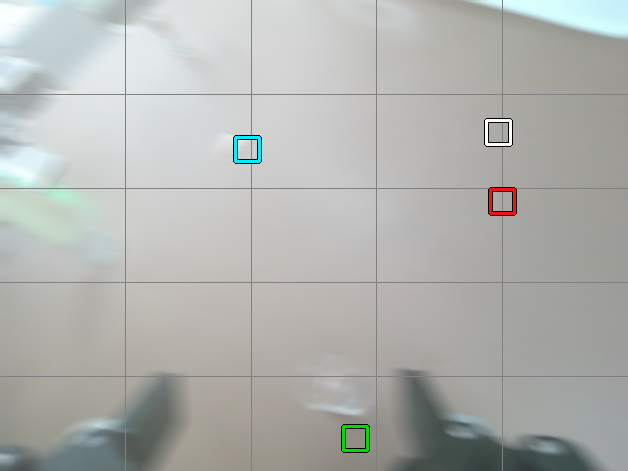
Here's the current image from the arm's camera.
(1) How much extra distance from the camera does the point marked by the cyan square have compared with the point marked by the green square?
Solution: Depth difference is 0.338m.
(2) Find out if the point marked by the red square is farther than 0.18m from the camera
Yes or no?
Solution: Yes.
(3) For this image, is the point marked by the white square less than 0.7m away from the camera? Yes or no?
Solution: Yes.
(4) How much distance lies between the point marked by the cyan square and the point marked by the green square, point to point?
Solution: About 0.524m.
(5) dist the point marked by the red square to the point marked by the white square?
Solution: Best guess: 0.102m.
